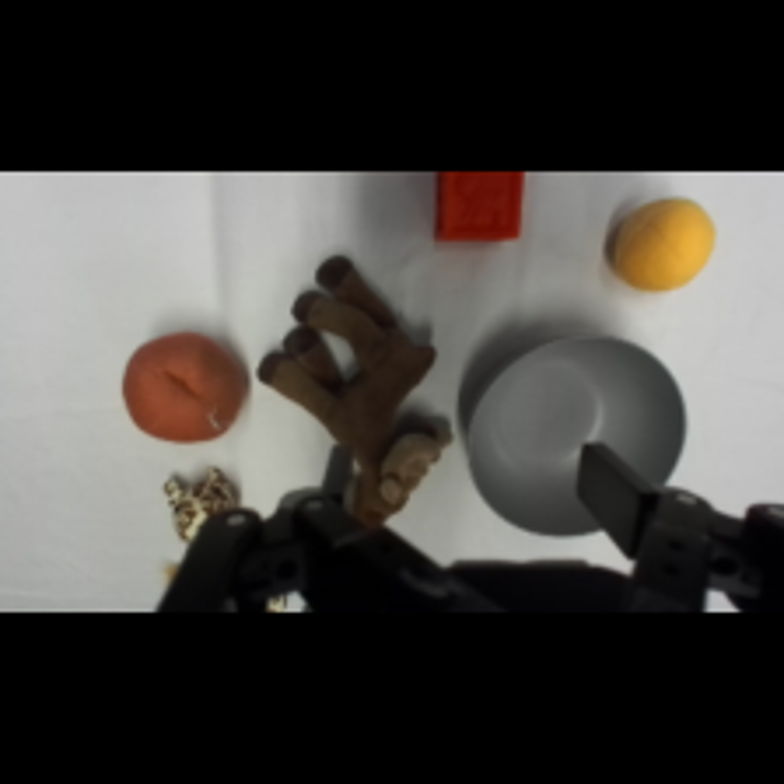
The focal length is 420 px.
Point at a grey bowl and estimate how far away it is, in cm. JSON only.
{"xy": [568, 421], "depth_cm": 40.0}
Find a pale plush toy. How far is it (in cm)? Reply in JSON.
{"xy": [201, 498], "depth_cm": 40.4}
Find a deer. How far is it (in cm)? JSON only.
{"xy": [358, 376], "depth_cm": 34.8}
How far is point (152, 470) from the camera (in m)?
0.415
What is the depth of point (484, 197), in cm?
29.7
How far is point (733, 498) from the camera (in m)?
0.434
